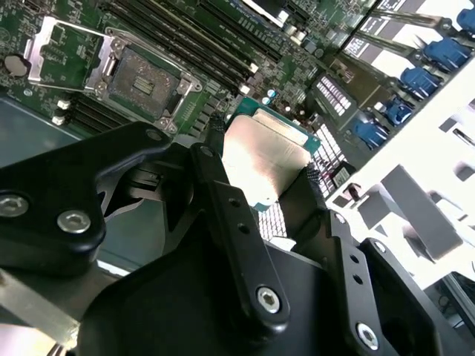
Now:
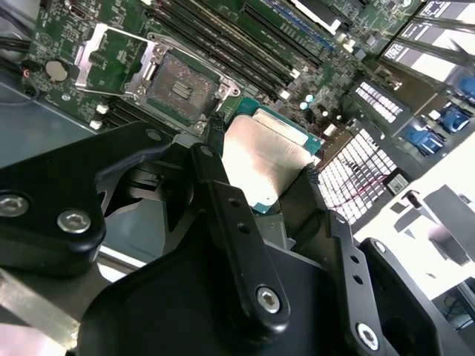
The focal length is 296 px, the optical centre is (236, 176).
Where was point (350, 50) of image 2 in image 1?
[299, 43]
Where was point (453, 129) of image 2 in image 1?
[397, 121]
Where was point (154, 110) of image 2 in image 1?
[117, 106]
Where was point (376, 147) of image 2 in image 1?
[333, 142]
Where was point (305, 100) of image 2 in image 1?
[267, 95]
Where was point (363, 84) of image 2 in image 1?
[323, 79]
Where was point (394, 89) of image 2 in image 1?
[346, 82]
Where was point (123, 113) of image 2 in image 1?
[86, 108]
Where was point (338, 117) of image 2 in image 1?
[302, 112]
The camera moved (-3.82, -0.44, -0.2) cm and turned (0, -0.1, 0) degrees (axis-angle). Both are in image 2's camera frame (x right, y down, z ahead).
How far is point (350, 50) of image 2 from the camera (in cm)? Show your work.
Same point in image 1: (299, 43)
Lens distortion: small
With the camera's turn undone = (299, 43) rotated by (0, 0.1, 0) degrees = (300, 43)
Parallax in x = 300 - 350 = -50 px
Pixels from centre = 300 - 236 = 64 px
Depth = (focal length * move right - pixels from centre * move ahead) / parallax = (296 * (-3.82) - 64 * (-0.2)) / (-50) = (-1130.72 - (-12.8)) / (-50) = -1117.92 / (-50) = 22.4 cm
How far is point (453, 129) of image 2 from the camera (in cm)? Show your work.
Same point in image 1: (397, 121)
Lens distortion: small
With the camera's turn undone = (397, 121) rotated by (0, 0.1, 0) degrees = (398, 121)
Parallax in x = 398 - 453 = -55 px
Pixels from centre = 398 - 236 = 162 px
Depth = (focal length * move right - pixels from centre * move ahead) / parallax = (296 * (-3.82) - 162 * (-0.2)) / (-55) = (-1130.72 - (-32.4)) / (-55) = -1098.32 / (-55) = 20.0 cm
